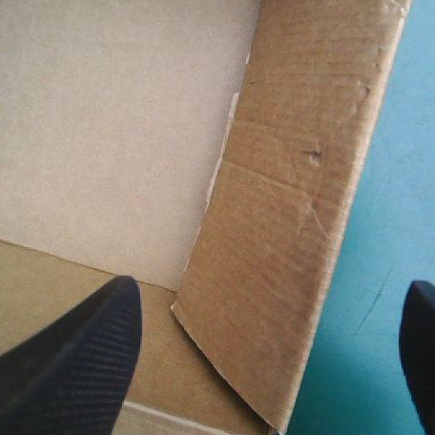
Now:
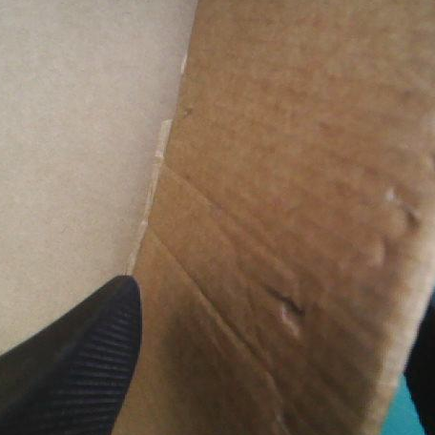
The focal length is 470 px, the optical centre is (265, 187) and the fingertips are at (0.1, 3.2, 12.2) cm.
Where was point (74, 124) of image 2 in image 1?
[170, 104]
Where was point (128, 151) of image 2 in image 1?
[203, 120]
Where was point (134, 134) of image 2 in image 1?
[208, 110]
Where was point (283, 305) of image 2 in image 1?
[310, 155]
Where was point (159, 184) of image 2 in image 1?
[231, 132]
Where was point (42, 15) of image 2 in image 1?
[152, 35]
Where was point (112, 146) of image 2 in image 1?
[193, 118]
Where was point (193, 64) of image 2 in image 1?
[254, 56]
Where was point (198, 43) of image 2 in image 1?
[258, 44]
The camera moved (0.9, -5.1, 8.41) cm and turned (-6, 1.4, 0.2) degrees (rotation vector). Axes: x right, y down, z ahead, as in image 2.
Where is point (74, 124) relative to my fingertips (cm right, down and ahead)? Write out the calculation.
Match in image 1: (170, 104)
Lens distortion: small
Without the rotation = (170, 104) rotated by (6, -1.4, -0.2) degrees = (155, 52)
Parallax in x = 155 - 74 = 81 px
Pixels from centre = 155 - 265 = -110 px
Depth = (focal length * move right - pixels from centre * move ahead) / parallax = (470 * 0.9 - (-110) * 8.41) / 81 = (423 - (-925.1)) / 81 = 1348.1 / 81 = 16.6 cm
Right of the camera = (x - centre x) * depth / focal length = (74 - 265) * 16.6 / 470 = -6.7 cm
Down from the camera = (y - centre y) * depth / focal length = (124 - 187) * 16.6 / 470 = -2.2 cm
Offset = (right, down, depth) - fingertips = (-6.7, -2.2, 16.6) - (0.1, 3.2, 12.2) = (-6.8, -5.4, 4.4) cm
Between the fingers? no
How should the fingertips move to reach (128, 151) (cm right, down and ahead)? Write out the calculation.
Match in image 1: (203, 120)
Lens distortion: small
Without the rotation = (203, 120) rotated by (6, -1.4, -0.2) degrees = (190, 69)
Parallax in y = 69 - 151 = -82 px
Pixels from centre = 69 - 187 = -118 px
Depth = (focal length * move down - pixels from centre * move ahead) / parallax = (470 * (-5.1) - (-118) * 8.41) / (-82) = (-2397 - (-992.38)) / (-82) = -1404.62 / (-82) = 17.1 cm
Right of the camera = (x - centre x) * depth / focal length = (128 - 265) * 17.1 / 470 = -5.0 cm
Down from the camera = (y - centre y) * depth / focal length = (151 - 187) * 17.1 / 470 = -1.3 cm
Offset = (right, down, depth) - fingertips = (-5.0, -1.3, 17.1) - (0.1, 3.2, 12.2) = (-5.1, -4.5, 4.9) cm
Between the fingers? no
